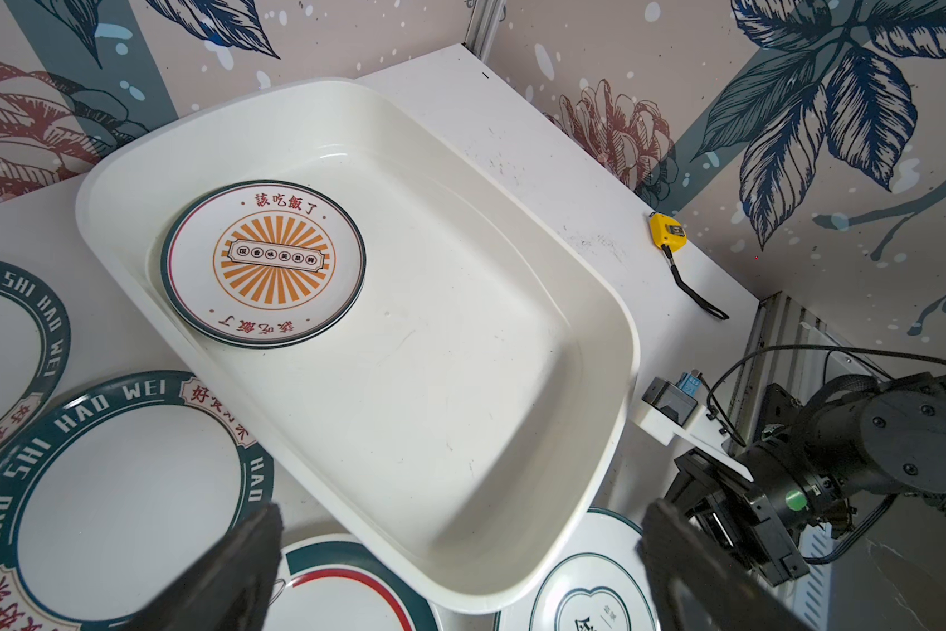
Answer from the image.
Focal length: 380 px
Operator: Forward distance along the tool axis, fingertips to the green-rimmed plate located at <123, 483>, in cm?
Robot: About 13 cm
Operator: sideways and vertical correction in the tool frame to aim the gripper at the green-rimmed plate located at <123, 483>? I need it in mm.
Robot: Left by 251 mm and down by 151 mm
